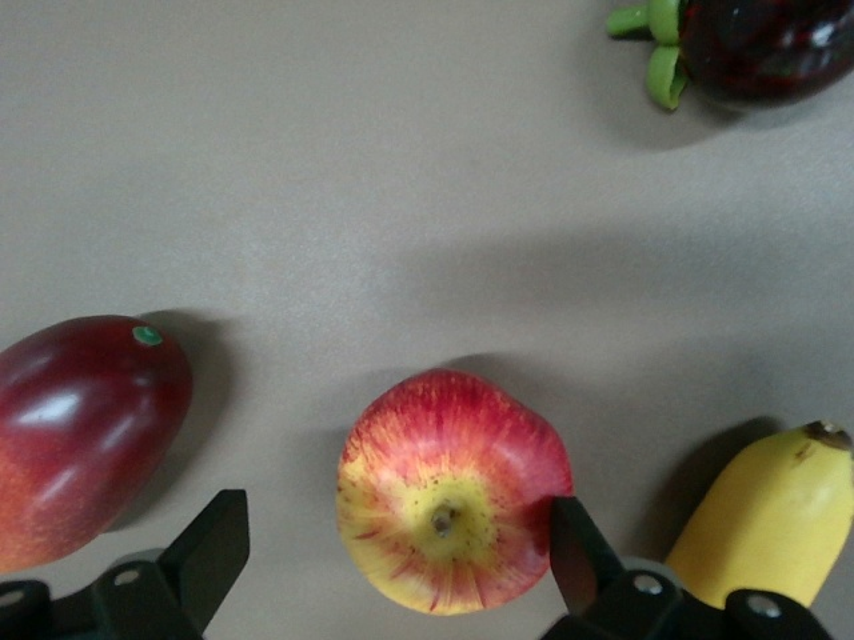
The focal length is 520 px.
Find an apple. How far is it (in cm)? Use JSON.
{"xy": [451, 494], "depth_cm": 14.5}
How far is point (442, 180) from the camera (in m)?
0.198
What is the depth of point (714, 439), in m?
0.198
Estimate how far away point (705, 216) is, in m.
0.190
